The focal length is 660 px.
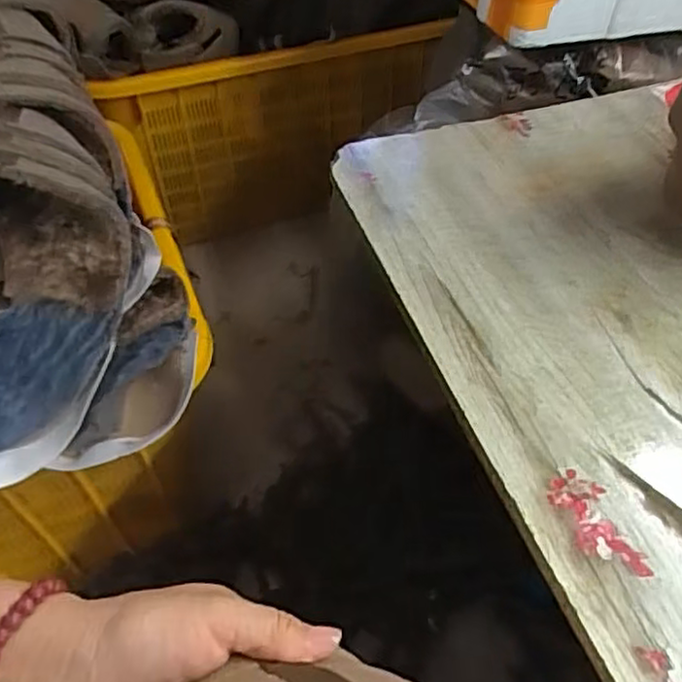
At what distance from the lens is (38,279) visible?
0.55 meters

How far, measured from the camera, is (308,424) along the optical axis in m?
1.10

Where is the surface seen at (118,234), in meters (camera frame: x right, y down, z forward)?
(-0.183, -0.090, 0.566)

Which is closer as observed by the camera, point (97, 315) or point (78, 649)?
point (78, 649)

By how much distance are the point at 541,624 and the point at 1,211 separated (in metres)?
0.77

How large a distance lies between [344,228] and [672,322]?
915 millimetres

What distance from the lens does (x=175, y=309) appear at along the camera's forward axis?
66.9cm

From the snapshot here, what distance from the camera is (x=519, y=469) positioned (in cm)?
41.1

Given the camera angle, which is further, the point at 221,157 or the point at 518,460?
the point at 221,157

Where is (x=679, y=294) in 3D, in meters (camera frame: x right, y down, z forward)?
(0.274, -0.037, 0.505)

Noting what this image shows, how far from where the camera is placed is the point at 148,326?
2.143ft

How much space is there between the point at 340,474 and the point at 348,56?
2.403 ft

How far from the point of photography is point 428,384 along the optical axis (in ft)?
3.31

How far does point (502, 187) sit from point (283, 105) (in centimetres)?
71.0

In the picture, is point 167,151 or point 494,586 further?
point 167,151

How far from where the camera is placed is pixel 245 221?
1387mm

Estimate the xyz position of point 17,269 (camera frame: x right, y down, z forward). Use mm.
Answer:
(-257, -59, 558)

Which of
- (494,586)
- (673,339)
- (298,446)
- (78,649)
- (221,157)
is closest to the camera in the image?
(78,649)

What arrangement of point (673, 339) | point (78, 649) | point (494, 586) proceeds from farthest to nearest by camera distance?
point (494, 586) → point (673, 339) → point (78, 649)

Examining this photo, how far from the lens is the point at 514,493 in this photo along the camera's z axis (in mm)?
400

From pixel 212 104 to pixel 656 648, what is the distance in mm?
1059

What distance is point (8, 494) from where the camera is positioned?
0.69m

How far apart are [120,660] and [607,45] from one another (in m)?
0.78
